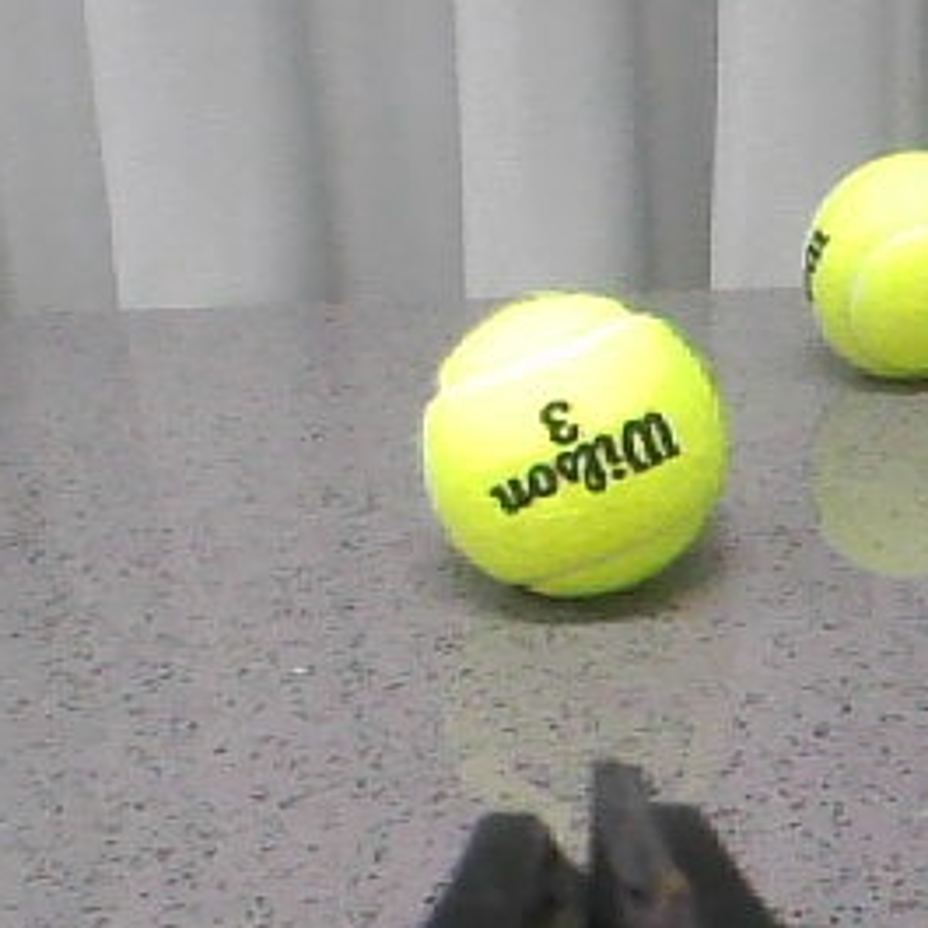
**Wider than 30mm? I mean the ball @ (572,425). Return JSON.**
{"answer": true}

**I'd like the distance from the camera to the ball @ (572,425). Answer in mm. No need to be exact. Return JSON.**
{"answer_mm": 368}

